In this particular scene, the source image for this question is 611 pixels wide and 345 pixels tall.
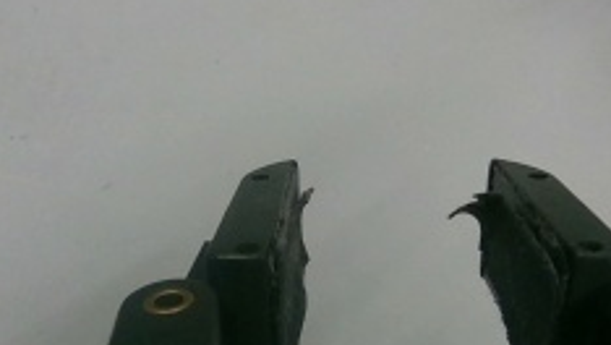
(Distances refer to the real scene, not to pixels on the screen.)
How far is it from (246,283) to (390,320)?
96 mm

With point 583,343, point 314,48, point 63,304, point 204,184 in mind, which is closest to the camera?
point 583,343

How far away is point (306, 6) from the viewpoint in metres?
0.223

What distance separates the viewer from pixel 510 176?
0.098 metres

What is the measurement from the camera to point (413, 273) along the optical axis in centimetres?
17.1

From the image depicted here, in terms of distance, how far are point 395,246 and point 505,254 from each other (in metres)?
0.083

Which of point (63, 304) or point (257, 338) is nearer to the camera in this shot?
point (257, 338)

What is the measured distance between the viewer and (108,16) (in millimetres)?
211

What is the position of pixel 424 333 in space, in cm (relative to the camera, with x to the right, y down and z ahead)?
(3.5, 4.7, 16.1)

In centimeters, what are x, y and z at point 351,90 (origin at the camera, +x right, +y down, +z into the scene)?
(1.7, -2.9, 20.4)

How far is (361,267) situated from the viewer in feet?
0.559

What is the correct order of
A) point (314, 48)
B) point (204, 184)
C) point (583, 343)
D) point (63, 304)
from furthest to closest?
point (314, 48), point (204, 184), point (63, 304), point (583, 343)

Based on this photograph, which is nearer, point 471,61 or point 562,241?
point 562,241

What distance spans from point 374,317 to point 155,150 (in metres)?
0.086

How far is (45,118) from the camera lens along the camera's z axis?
18.7cm

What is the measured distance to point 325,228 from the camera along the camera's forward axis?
0.176 metres

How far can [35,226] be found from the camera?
0.168 meters

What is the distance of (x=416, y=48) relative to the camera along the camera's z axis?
21.8cm

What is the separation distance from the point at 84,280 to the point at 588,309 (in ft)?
0.439

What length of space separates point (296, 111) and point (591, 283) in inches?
5.39

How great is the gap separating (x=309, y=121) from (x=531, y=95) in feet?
0.284

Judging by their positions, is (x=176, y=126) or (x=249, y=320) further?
(x=176, y=126)

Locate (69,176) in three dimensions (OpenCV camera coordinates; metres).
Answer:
(-0.071, 0.002, 0.178)
